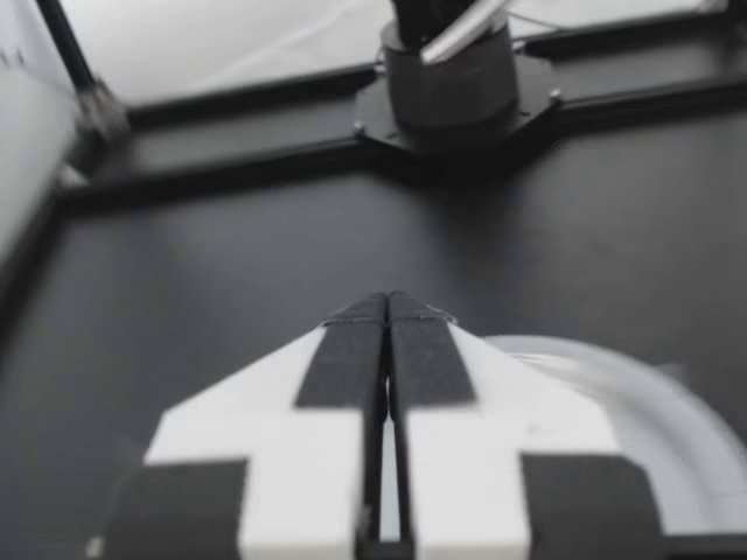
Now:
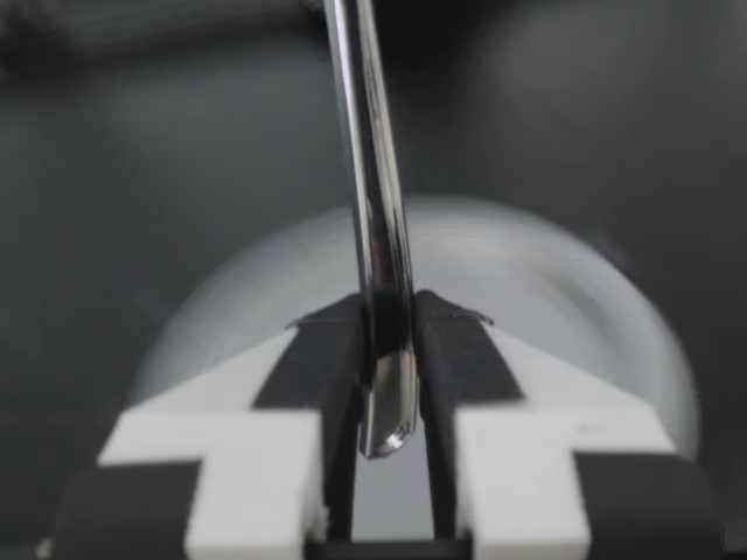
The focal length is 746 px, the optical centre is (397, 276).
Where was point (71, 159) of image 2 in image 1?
[187, 310]
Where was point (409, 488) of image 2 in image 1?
out of view
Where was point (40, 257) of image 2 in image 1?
[157, 393]
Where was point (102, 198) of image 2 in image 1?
[213, 343]
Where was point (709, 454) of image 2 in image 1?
out of view
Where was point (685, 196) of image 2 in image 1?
out of view
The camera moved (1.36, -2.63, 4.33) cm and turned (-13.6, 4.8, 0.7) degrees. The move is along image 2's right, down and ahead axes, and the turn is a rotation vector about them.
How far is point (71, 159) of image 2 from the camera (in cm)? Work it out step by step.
Match in image 1: (187, 310)
Lens distortion: small
Corrected for the turn = (187, 310) rotated by (13.6, -4.8, -0.7) degrees = (112, 133)
Shift in x = 112 − 71 = 41 px
Pixels from centre = 112 − 397 = -285 px
Depth = (focal length × move right − pixels from centre × move ahead) ÷ shift = (746 × 1.36 − (-285) × 4.33) ÷ 41 = (1014.56 − (-1234.05)) ÷ 41 = 2248.61 ÷ 41 = 54.8 cm
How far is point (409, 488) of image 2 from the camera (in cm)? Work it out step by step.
Match in image 1: out of view, so can't triangulate
Depth ≈ 33.5 cm
